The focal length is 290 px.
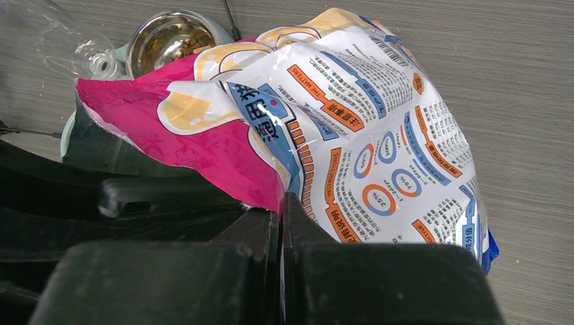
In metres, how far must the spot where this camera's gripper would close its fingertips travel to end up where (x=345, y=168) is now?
0.037

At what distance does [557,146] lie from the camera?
0.377 m

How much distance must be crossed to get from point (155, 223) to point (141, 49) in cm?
35.1

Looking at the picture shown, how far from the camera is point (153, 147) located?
0.126 metres

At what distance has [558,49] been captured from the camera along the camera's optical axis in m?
0.385

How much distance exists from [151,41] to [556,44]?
0.549 metres

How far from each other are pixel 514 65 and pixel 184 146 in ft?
1.492

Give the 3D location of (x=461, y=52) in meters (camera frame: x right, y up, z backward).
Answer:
(0.238, 0.153, -0.399)

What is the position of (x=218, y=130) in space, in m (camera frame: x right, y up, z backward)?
(-0.030, 0.014, -0.127)

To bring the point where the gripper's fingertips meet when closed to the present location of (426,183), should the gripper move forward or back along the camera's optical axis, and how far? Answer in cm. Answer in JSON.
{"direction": "forward", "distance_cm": 3.2}

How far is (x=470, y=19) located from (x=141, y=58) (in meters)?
0.460

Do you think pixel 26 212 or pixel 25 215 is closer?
pixel 25 215

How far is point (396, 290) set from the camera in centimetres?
3.2

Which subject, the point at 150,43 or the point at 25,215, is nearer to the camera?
the point at 25,215

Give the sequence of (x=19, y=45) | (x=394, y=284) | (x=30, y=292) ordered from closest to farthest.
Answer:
(x=394, y=284) → (x=30, y=292) → (x=19, y=45)

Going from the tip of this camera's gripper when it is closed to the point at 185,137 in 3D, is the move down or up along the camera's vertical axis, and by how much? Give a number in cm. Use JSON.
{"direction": "up", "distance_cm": 2.8}

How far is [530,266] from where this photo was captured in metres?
0.371

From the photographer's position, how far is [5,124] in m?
0.474

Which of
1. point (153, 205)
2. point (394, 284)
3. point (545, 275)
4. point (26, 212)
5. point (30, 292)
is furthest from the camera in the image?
point (545, 275)

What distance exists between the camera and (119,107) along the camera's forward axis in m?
0.134

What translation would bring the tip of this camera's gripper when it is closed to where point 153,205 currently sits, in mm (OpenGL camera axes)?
(-75, -7, -19)

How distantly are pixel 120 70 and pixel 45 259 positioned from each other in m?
0.358

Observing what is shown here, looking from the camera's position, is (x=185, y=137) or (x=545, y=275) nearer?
(x=185, y=137)

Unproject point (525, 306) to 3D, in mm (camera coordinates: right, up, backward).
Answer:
(301, -182, -369)

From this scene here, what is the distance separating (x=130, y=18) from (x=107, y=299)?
54.9 cm

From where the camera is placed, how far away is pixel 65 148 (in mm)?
406

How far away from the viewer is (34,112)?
47.0 centimetres
